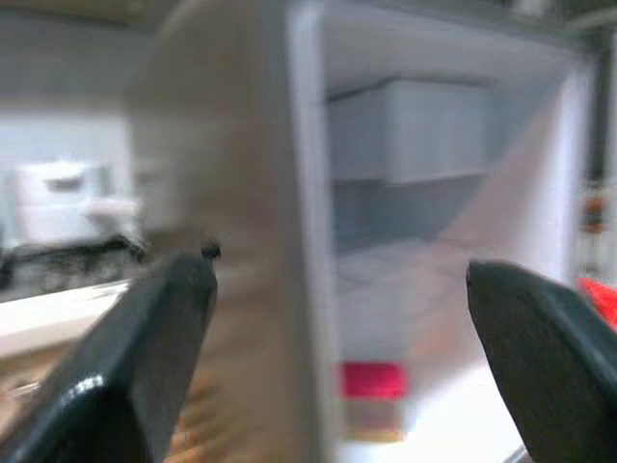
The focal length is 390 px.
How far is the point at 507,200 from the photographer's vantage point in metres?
0.49

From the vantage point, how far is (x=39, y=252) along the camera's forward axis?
2.790ft

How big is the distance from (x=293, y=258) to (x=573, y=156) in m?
0.37

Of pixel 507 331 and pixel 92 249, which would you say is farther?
pixel 92 249

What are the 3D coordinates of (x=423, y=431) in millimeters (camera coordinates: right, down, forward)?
(140, 246, 483)

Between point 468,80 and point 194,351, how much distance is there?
443 mm

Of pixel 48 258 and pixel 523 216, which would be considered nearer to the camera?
pixel 523 216

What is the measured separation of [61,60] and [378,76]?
79.7 cm

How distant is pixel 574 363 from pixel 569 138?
0.46m

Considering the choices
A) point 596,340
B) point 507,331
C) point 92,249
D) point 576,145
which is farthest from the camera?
point 92,249

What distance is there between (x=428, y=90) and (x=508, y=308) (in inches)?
15.66

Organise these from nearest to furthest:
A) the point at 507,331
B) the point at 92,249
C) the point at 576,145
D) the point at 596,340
the point at 596,340 → the point at 507,331 → the point at 576,145 → the point at 92,249

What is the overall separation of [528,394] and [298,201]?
0.17 meters

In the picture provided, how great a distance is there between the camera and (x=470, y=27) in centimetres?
29.1

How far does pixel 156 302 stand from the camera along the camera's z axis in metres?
0.07

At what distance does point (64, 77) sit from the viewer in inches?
33.58

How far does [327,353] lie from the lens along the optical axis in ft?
0.81

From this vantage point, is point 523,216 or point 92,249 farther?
point 92,249

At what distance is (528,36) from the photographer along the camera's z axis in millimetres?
336

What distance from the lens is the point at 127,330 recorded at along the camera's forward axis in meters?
0.06

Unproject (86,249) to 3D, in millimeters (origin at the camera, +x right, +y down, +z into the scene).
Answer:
(-475, 36, 832)

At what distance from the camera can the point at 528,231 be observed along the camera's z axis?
480 mm

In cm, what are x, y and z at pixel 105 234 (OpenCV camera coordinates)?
(-43.9, 0.6, 84.2)
